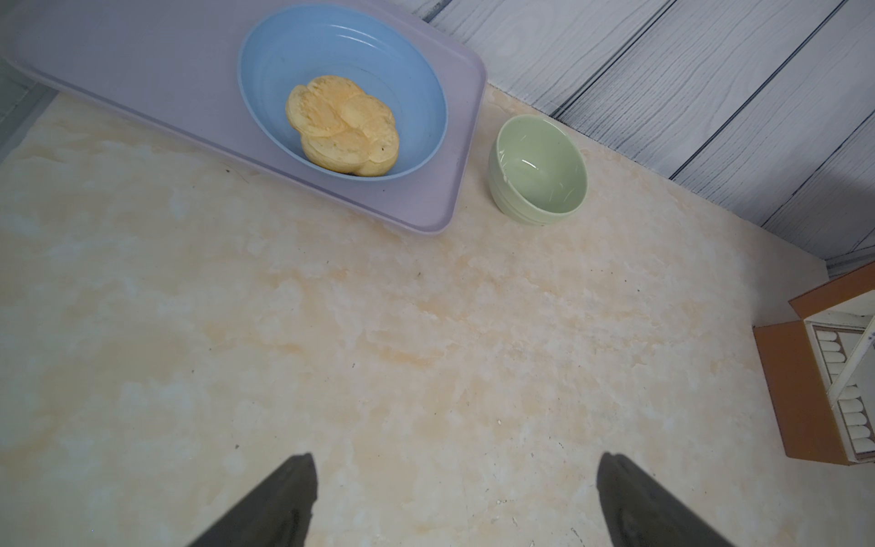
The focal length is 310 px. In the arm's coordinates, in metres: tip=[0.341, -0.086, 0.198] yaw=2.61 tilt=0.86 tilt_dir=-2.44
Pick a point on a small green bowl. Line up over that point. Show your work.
Small green bowl: pixel (536, 160)
Where the gripper would land: (369, 422)
Error right in the picture: about 0.165 m
Error up in the picture: about 0.263 m
Picture right, in the arm's axes = (cos(yaw), sin(yaw)) = (cos(2.61), sin(2.61)) = (-0.862, 0.507)
Picture up, in the arm's axes = (-sin(yaw), cos(yaw)) = (-0.507, -0.862)
Move = error right * picture right + error up * picture up = 0.165 * (-0.862, 0.507) + 0.263 * (-0.507, -0.862) = (-0.276, -0.143) m
Goal = tip + move = (0.341, -0.086) + (-0.276, -0.143) = (0.065, -0.229) m
Distance to move = sqrt((-0.276)^2 + (-0.143)^2) = 0.311 m
Lined up before moving (within 0.02 m)? 0.311 >= 0.02, so no
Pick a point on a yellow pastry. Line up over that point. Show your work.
Yellow pastry: pixel (342, 120)
Where the gripper would land: (369, 422)
Error right in the picture: about -0.049 m
Error up in the picture: about 0.241 m
Picture right, in the arm's axes = (cos(yaw), sin(yaw)) = (cos(2.61), sin(2.61)) = (-0.862, 0.507)
Picture up, in the arm's axes = (-sin(yaw), cos(yaw)) = (-0.507, -0.862)
Move = error right * picture right + error up * picture up = -0.049 * (-0.862, 0.507) + 0.241 * (-0.507, -0.862) = (-0.080, -0.233) m
Goal = tip + move = (0.341, -0.086) + (-0.080, -0.233) = (0.261, -0.319) m
Distance to move = sqrt((-0.080)^2 + (-0.233)^2) = 0.246 m
Lined up before moving (within 0.02 m)? 0.246 >= 0.02, so no
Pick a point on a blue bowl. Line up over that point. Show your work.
Blue bowl: pixel (308, 42)
Where the gripper would land: (369, 422)
Error right in the picture: about -0.092 m
Error up in the picture: about 0.344 m
Picture right, in the arm's axes = (cos(yaw), sin(yaw)) = (cos(2.61), sin(2.61)) = (-0.862, 0.507)
Picture up, in the arm's axes = (-sin(yaw), cos(yaw)) = (-0.507, -0.862)
Move = error right * picture right + error up * picture up = -0.092 * (-0.862, 0.507) + 0.344 * (-0.507, -0.862) = (-0.095, -0.343) m
Goal = tip + move = (0.341, -0.086) + (-0.095, -0.343) = (0.246, -0.429) m
Distance to move = sqrt((-0.095)^2 + (-0.343)^2) = 0.356 m
Lined up before moving (within 0.02 m)? 0.356 >= 0.02, so no
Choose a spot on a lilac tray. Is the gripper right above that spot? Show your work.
Lilac tray: pixel (147, 58)
Where the gripper would land: (369, 422)
Error right in the picture: about -0.211 m
Error up in the picture: about 0.278 m
Picture right, in the arm's axes = (cos(yaw), sin(yaw)) = (cos(2.61), sin(2.61)) = (-0.862, 0.507)
Picture up, in the arm's axes = (-sin(yaw), cos(yaw)) = (-0.507, -0.862)
Move = error right * picture right + error up * picture up = -0.211 * (-0.862, 0.507) + 0.278 * (-0.507, -0.862) = (0.041, -0.347) m
Goal = tip + move = (0.341, -0.086) + (0.041, -0.347) = (0.382, -0.433) m
Distance to move = sqrt(0.041^2 + (-0.347)^2) = 0.349 m
Lined up (within 0.02 m)? 0.349 >= 0.02, so no
